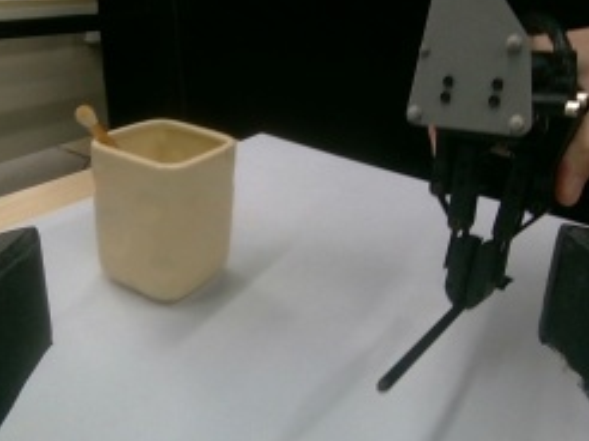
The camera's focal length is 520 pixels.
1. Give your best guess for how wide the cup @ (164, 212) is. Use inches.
3.8 inches
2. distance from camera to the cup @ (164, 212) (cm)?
33.7 centimeters
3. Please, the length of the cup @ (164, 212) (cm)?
13.8 centimeters
